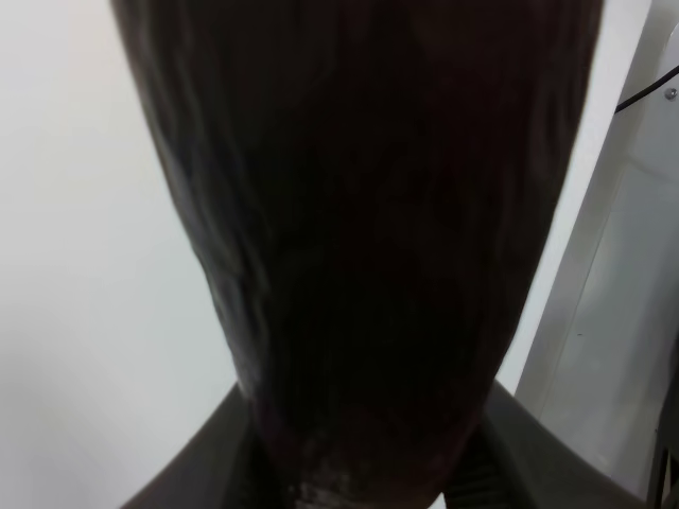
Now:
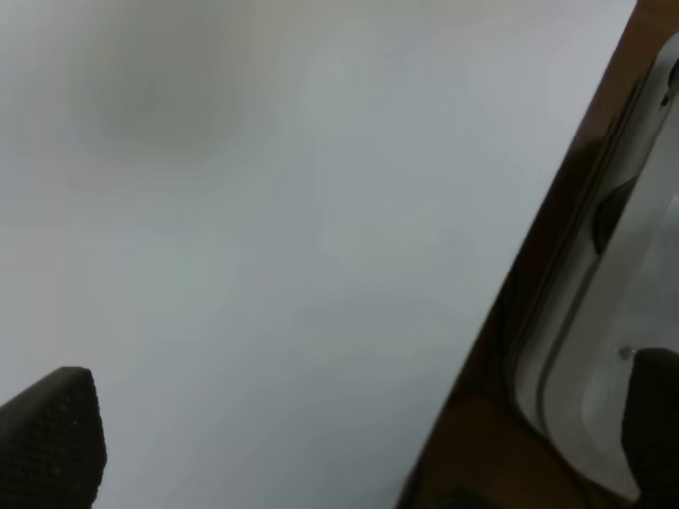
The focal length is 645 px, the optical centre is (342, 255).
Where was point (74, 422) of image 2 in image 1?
on the gripper
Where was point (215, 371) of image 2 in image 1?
out of view
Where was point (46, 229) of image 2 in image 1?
out of view
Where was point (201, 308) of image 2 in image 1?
out of view
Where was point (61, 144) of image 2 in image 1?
out of view
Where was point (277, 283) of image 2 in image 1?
out of view
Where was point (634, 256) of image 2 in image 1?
[552, 349]
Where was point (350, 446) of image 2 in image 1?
out of view
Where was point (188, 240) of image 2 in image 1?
out of view
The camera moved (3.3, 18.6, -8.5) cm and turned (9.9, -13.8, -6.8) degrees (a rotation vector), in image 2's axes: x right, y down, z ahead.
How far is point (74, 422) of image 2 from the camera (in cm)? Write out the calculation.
Match in image 1: it moves with the camera, so can't triangulate
Depth by eye ≈ 10.9 cm
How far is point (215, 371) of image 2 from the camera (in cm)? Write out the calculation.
Match in image 1: out of view, so can't triangulate
Depth by eye ≈ 37.0 cm
